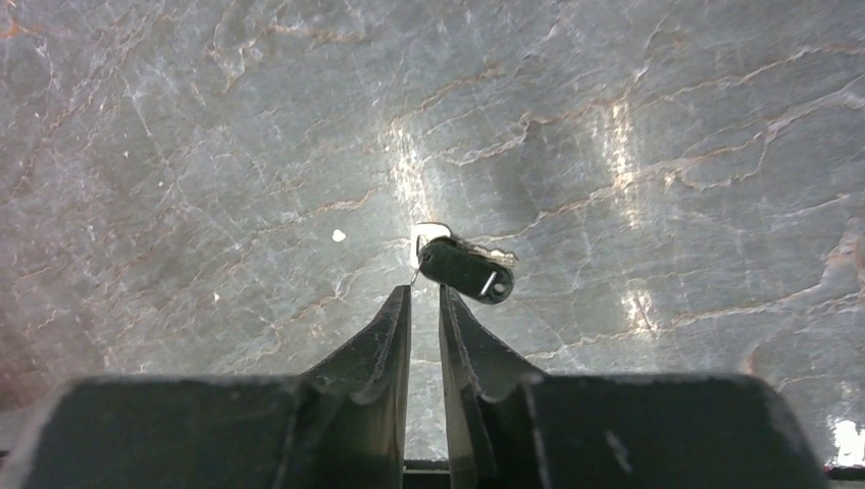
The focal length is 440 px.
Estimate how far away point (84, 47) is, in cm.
23.4
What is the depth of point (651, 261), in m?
0.20
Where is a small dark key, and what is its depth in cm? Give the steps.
Pixel: (458, 269)
Edge pixels: (421, 249), (509, 293)
Span in the image = sqrt((509 - 421)^2 + (293 - 249)^2) = 98 px
Real span ≈ 4.8 cm
Depth = focal length * real span / span in the image = 440 * 4.8 / 98 = 21.6 cm
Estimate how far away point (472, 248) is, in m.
0.22
